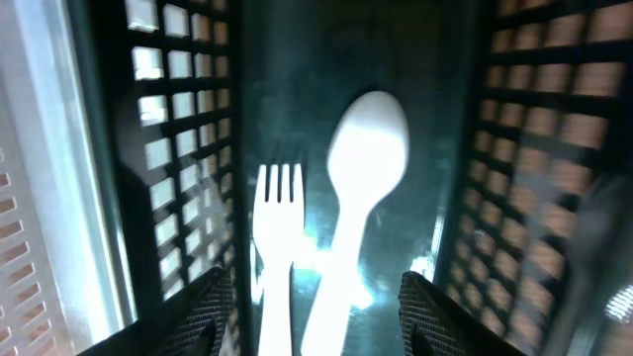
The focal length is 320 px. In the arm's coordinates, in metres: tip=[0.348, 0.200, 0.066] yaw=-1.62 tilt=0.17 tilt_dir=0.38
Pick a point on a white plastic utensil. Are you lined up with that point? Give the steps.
White plastic utensil: at (379, 118)
Spot straight below the gripper: (323, 208)
Offset right in the image ≈ 0.024 m
Offset up in the image ≈ 0.046 m
Image right, in the arm's axes = (cos(yaw), sin(yaw)) = (cos(-1.62), sin(-1.62)) = (-0.049, -0.999)
Image up, in the arm's axes = (-sin(yaw), cos(yaw)) = (0.999, -0.049)
Move = offset right · image right + offset up · image up = 0.024 · (-0.049, -0.999) + 0.046 · (0.999, -0.049) = (0.045, -0.026) m
Target = tip + move = (0.348, 0.200) + (0.045, -0.026) = (0.393, 0.174) m
Length of the move = √(0.045² + (-0.026)²) = 0.052 m
Lined up (within 0.02 m)? 0.052 ≥ 0.02, so no
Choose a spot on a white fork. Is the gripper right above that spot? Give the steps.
White fork: at (278, 212)
Spot straight below the gripper: (323, 208)
Offset right in the image ≈ -0.023 m
Offset up in the image ≈ -0.002 m
Image right, in the arm's axes = (cos(yaw), sin(yaw)) = (cos(-1.62), sin(-1.62)) = (-0.049, -0.999)
Image up, in the arm's axes = (-sin(yaw), cos(yaw)) = (0.999, -0.049)
Move = offset right · image right + offset up · image up = -0.023 · (-0.049, -0.999) + (-0.002) · (0.999, -0.049) = (-0.001, 0.023) m
Target = tip + move = (0.348, 0.200) + (-0.001, 0.023) = (0.347, 0.223) m
Length of the move = √((-0.001)² + 0.023²) = 0.023 m
Lined up (within 0.02 m)? 0.023 ≥ 0.02, so no
